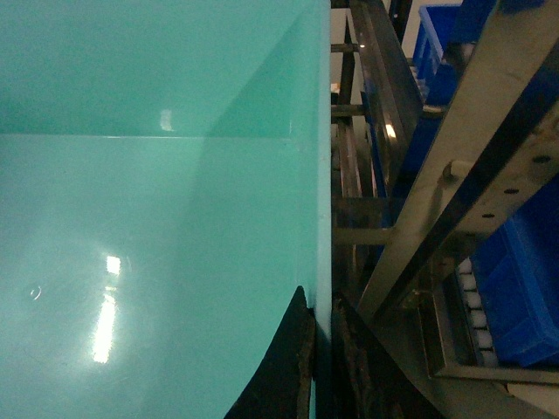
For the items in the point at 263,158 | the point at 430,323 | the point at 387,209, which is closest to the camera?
the point at 263,158

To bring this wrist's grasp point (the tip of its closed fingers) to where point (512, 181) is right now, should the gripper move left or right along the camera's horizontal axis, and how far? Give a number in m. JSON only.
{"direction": "right", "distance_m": 0.178}

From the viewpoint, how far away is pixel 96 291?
0.622 ft

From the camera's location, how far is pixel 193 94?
0.659 ft

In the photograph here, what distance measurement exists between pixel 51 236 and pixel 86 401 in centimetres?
9.6

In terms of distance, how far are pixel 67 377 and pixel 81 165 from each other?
0.126 meters

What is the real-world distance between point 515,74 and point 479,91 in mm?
18

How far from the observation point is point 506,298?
558 millimetres

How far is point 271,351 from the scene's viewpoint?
7.3 cm

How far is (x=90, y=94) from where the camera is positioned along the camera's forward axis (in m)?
0.203

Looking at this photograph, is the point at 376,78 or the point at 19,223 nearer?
the point at 19,223

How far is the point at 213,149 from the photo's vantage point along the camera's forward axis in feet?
0.739

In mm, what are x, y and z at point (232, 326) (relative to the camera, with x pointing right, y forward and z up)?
(-28, 180, -57)

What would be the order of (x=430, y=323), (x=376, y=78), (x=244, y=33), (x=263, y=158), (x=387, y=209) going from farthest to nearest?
(x=430, y=323) → (x=376, y=78) → (x=387, y=209) → (x=263, y=158) → (x=244, y=33)

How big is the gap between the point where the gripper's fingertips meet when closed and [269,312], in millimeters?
88

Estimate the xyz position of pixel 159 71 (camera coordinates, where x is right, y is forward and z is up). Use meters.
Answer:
(-0.069, 0.187, 0.078)

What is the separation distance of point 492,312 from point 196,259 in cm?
60.0

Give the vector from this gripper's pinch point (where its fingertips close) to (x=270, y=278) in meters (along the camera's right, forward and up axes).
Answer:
(-0.018, 0.090, -0.011)

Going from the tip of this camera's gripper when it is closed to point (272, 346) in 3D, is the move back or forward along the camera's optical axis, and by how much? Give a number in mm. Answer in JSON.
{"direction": "back", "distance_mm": 27}

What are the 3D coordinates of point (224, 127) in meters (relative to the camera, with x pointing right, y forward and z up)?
(-0.040, 0.221, 0.056)

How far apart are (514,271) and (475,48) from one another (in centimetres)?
44.2

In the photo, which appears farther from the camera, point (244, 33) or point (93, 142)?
point (93, 142)

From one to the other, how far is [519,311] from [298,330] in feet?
1.905

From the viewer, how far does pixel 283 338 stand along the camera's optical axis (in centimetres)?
7.7

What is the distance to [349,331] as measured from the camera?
3.10 inches

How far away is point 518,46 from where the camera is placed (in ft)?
0.563

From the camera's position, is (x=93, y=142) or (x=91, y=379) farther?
(x=93, y=142)
